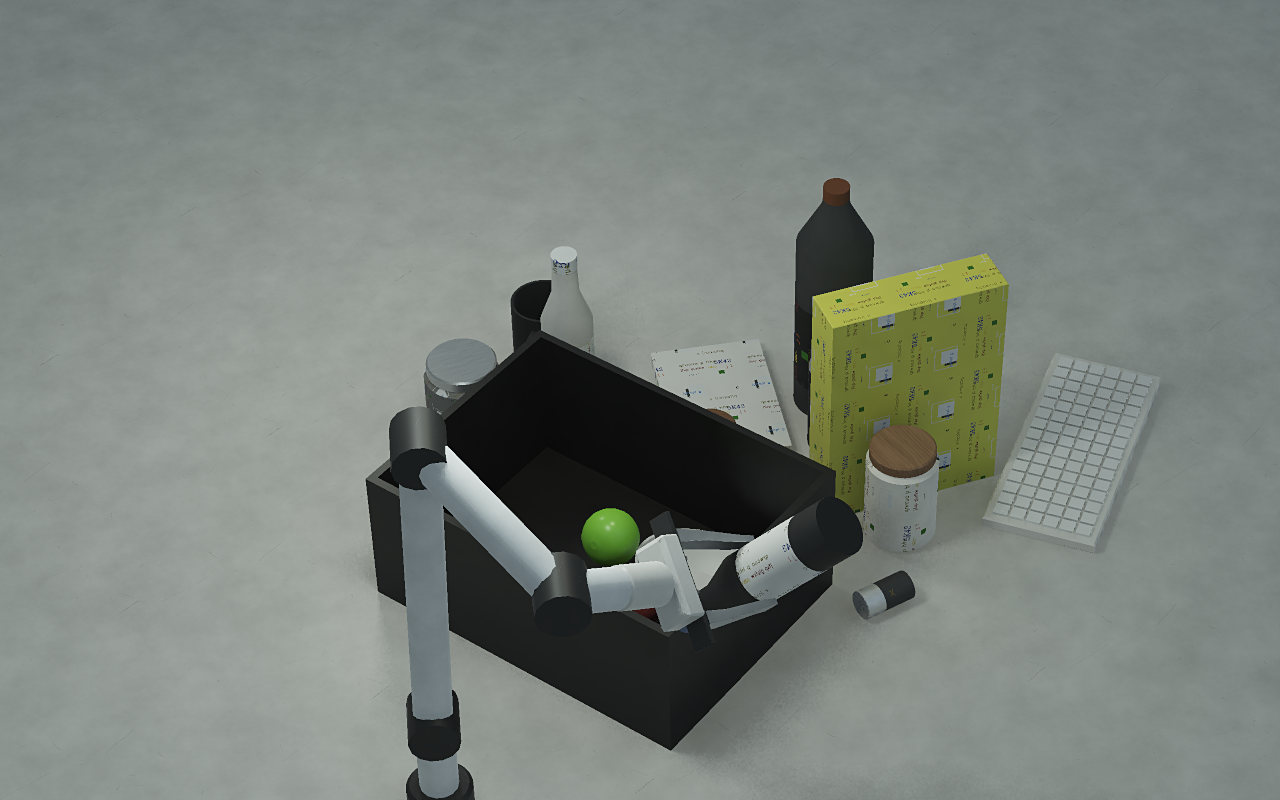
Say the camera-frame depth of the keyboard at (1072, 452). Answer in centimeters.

346

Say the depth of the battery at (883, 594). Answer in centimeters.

328

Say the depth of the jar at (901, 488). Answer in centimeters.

330

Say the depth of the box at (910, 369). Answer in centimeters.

330

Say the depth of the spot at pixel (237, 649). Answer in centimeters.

328

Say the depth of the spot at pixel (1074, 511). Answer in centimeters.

339

